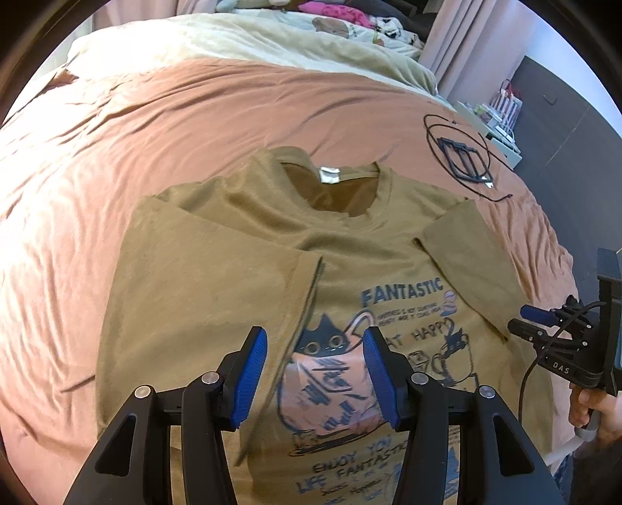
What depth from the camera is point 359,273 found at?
208 millimetres

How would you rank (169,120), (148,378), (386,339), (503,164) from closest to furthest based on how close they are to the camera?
(148,378) < (386,339) < (169,120) < (503,164)

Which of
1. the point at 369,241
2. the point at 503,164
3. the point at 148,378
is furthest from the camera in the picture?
the point at 503,164

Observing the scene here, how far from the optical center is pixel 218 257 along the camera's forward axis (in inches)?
7.38

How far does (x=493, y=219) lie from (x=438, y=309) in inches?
10.60

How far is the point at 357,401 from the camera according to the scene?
15.2 centimetres

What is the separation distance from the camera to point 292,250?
0.662 ft

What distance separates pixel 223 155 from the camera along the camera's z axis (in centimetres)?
25.6

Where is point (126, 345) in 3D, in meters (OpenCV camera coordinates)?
(-0.139, 0.058, 0.132)

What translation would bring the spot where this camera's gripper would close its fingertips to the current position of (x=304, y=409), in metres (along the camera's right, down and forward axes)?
(-0.005, 0.062, 0.013)

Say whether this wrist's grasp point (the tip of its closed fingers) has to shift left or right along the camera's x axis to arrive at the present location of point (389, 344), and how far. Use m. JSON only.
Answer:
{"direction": "right", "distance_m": 0.061}

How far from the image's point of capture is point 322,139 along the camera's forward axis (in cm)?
30.6

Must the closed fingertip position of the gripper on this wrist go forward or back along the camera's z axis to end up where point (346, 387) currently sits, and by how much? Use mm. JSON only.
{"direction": "forward", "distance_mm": 25}

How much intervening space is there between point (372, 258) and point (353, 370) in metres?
0.105

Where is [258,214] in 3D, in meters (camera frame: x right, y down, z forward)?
(-0.050, -0.050, 0.212)

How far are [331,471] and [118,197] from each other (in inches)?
13.17

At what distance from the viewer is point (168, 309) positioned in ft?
0.512

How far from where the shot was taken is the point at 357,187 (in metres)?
0.270

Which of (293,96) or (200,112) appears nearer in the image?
(200,112)

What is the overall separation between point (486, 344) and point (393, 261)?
144 mm

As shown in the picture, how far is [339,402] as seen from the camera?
0.492 feet

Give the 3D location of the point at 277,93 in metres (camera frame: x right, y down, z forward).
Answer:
(-0.062, -0.307, 0.335)

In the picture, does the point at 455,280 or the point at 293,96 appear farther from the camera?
the point at 293,96

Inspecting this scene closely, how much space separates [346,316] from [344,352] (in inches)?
1.17

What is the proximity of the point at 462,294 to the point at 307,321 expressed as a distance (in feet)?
0.569

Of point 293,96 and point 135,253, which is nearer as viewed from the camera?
point 135,253

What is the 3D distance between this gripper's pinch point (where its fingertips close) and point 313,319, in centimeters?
4.8
